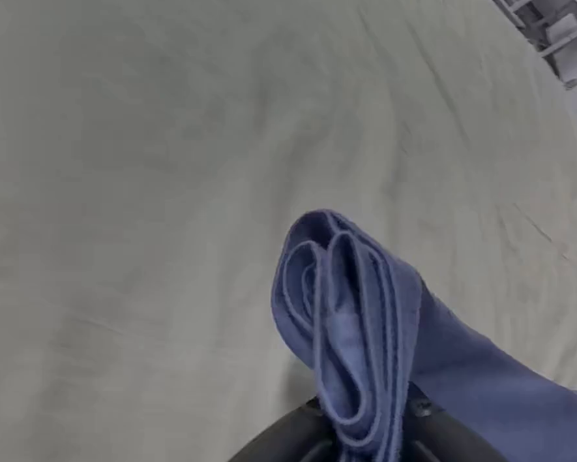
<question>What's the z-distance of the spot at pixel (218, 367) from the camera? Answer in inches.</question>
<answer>6.6</answer>
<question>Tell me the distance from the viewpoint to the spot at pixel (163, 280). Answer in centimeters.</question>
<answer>16.9</answer>
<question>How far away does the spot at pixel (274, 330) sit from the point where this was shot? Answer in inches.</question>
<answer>7.3</answer>
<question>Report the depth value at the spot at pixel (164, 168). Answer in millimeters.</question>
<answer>188</answer>
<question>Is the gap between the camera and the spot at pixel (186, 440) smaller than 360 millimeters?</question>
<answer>yes</answer>
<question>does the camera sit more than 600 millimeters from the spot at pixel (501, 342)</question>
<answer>no</answer>
